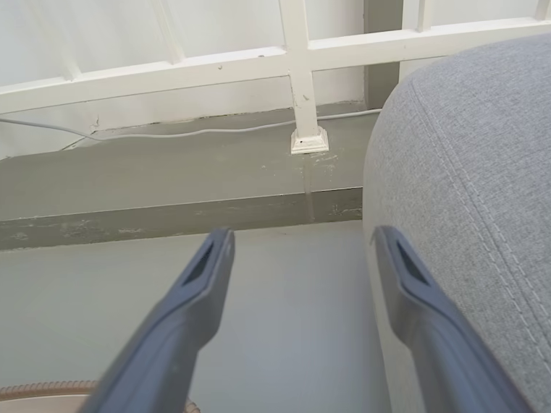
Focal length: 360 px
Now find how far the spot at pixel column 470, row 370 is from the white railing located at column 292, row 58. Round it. Approximately 23 inches
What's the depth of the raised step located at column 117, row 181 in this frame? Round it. Approximately 27 inches
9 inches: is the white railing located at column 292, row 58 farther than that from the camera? Yes
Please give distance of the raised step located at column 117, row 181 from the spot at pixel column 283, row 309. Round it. Approximately 16 inches
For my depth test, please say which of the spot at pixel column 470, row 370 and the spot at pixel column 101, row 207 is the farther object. The spot at pixel column 101, row 207
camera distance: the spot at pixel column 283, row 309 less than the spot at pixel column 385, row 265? No
